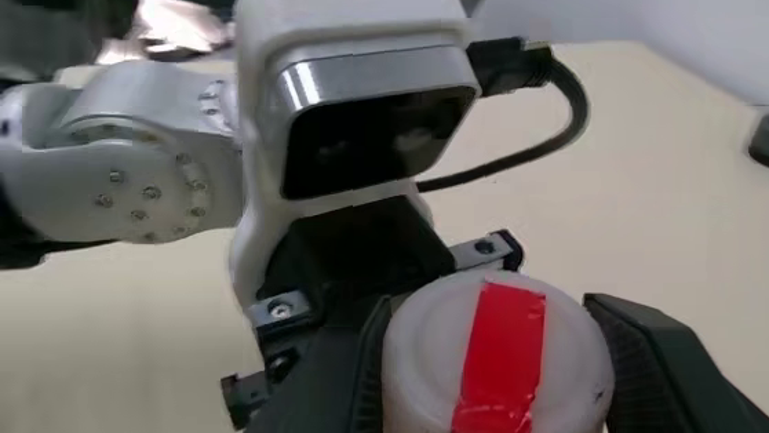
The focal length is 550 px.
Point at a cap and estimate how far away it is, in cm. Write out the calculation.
Position in the image: (498, 367)
Edge pixels: (383, 396), (611, 396)
Apparent size = 611 - 383 = 228 px
Real size: about 3.5 cm
Depth = focal length * real size / apparent size = 550 * 3.5 / 228 = 8.4 cm
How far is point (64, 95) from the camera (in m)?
0.19
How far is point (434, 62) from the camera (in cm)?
10.8
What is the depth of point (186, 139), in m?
0.19
